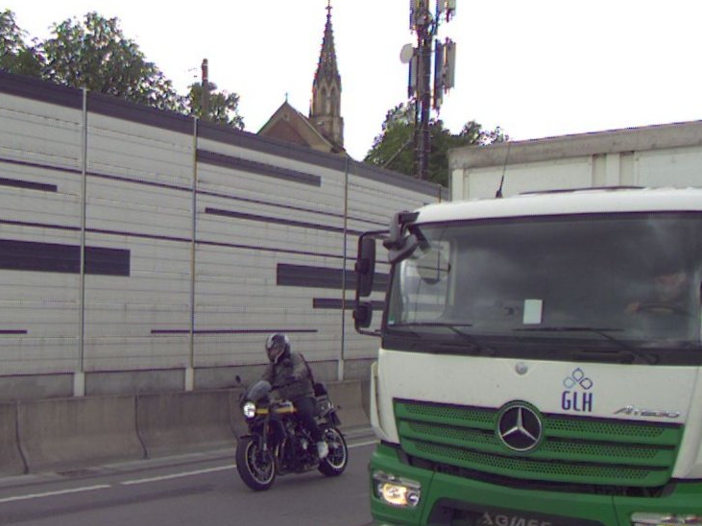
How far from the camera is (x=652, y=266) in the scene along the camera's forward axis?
760 cm

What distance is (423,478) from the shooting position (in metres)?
6.72

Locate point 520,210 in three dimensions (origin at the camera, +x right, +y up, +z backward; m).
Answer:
(1.06, 0.32, -6.73)

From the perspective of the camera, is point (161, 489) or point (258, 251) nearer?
point (161, 489)

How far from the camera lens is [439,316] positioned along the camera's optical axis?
6.97m

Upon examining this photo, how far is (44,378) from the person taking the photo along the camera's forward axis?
12840mm

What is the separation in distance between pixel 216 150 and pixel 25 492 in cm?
811

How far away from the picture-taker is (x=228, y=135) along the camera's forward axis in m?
16.4

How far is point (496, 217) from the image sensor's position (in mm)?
6781

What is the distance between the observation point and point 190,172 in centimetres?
1556

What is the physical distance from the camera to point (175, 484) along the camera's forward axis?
1016cm

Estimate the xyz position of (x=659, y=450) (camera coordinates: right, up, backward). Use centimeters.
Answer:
(172, -106, -601)

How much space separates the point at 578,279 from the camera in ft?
25.7

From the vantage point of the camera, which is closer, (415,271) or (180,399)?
(415,271)

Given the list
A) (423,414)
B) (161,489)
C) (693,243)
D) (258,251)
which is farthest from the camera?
(258,251)

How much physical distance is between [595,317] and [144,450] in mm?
7396

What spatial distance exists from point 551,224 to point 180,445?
300 inches

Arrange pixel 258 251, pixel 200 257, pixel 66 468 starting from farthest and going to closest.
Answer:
pixel 258 251 > pixel 200 257 > pixel 66 468

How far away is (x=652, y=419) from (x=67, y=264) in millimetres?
9216

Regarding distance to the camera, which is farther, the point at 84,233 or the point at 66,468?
the point at 84,233

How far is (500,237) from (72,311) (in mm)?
7273

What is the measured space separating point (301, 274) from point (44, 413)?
803 cm

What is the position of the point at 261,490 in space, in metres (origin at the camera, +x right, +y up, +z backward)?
(-0.93, -2.29, -9.93)
